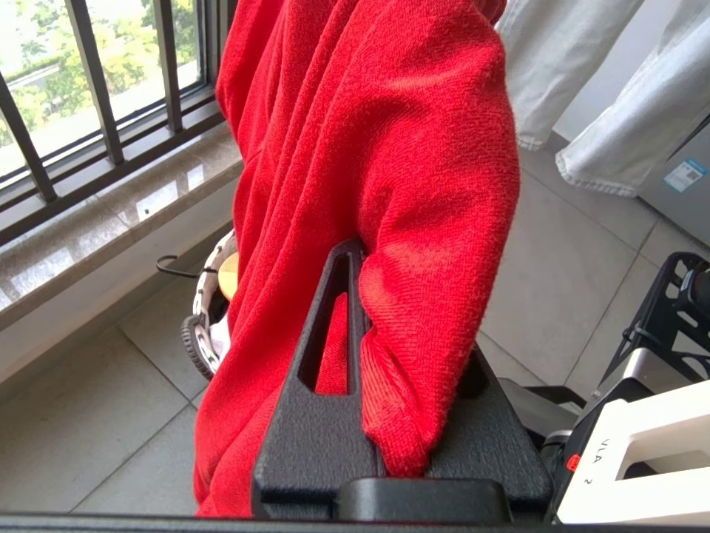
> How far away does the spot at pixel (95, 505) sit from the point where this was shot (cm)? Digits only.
83.4
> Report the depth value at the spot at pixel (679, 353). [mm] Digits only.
663
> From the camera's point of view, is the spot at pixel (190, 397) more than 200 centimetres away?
no
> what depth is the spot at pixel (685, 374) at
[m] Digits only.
0.642
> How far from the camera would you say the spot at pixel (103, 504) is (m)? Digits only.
0.837
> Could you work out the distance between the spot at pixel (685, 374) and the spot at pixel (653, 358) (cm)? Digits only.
4.8
